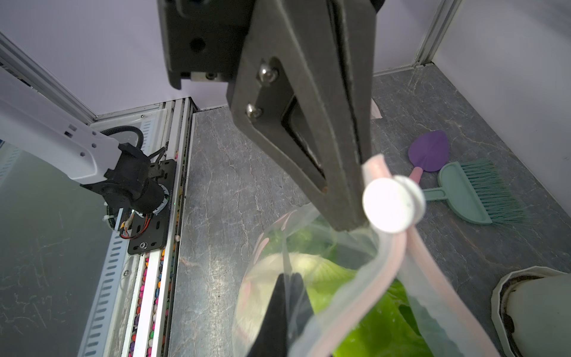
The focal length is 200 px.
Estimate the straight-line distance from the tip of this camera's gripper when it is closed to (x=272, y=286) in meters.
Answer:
0.040

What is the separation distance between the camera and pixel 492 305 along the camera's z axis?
0.298m

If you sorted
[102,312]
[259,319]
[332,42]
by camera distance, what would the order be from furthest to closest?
[102,312] → [259,319] → [332,42]

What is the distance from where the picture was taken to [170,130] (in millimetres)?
550

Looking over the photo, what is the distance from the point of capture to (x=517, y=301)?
28.3 cm

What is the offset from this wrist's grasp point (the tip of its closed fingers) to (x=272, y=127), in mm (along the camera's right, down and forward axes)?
(-7, -71, 1)

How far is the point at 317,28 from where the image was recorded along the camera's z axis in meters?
0.066

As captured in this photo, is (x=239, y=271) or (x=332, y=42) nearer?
(x=332, y=42)

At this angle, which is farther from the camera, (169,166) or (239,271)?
(169,166)

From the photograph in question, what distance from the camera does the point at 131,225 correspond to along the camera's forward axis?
42.2cm

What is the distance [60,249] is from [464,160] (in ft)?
2.814

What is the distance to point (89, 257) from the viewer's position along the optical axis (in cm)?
39.7

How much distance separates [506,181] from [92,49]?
36.66 inches

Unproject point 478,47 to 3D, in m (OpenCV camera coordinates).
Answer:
(0.442, -0.272, 0.461)

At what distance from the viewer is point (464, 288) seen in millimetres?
313

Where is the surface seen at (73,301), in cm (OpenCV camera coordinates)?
(-38.5, 21.6, 36.1)

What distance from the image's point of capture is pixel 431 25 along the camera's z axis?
1.720 feet

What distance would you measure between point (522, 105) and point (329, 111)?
0.571 metres

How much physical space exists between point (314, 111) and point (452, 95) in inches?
24.44

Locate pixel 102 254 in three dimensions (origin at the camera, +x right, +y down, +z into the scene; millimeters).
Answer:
(-369, 150, 399)

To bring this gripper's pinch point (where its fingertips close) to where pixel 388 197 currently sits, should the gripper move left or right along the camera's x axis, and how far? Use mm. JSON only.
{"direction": "right", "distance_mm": 32}

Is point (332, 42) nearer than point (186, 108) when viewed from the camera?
Yes

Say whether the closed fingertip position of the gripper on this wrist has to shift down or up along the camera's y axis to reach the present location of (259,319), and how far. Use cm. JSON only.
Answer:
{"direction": "down", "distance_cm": 3.8}

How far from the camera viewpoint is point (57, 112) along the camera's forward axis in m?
0.263

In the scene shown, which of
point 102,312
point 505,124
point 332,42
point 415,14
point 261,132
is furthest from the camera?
point 415,14

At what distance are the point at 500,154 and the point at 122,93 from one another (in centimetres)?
93.6

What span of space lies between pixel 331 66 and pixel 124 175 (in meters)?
0.383
